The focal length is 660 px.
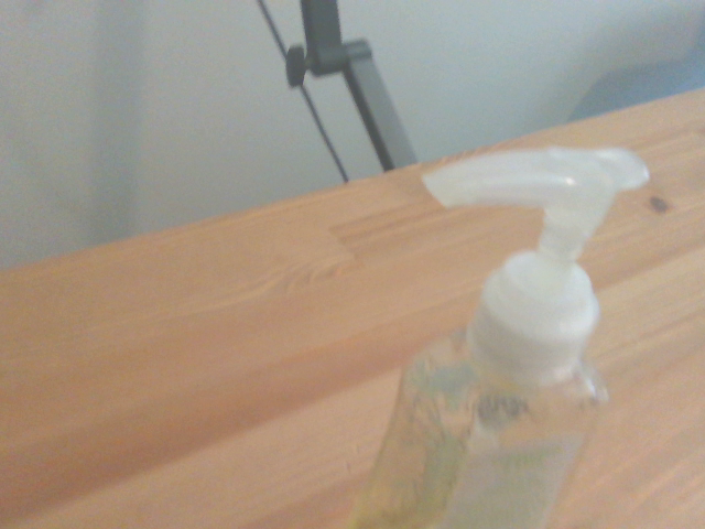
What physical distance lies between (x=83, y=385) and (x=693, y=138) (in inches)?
19.51

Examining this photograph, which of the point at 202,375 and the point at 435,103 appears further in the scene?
the point at 435,103

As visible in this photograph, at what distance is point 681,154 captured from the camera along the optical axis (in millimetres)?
526

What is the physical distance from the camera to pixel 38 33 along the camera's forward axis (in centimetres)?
59.4

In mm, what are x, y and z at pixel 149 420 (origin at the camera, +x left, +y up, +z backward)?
(90, -67, -301)

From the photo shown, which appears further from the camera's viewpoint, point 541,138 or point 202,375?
point 541,138

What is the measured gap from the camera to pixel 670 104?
23.46 inches

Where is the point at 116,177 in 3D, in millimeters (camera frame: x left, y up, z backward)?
(250, 102, -721)

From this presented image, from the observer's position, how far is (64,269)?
0.376 m

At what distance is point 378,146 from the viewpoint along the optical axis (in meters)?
0.560

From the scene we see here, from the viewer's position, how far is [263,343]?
13.44 inches

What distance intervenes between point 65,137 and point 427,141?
0.467 m

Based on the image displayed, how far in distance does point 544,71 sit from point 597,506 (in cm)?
79.4

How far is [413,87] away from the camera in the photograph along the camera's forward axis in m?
0.847

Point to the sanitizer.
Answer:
(496, 431)

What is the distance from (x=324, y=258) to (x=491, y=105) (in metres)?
0.625

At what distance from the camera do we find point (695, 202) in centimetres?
47.5

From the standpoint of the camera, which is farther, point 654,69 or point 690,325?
point 654,69
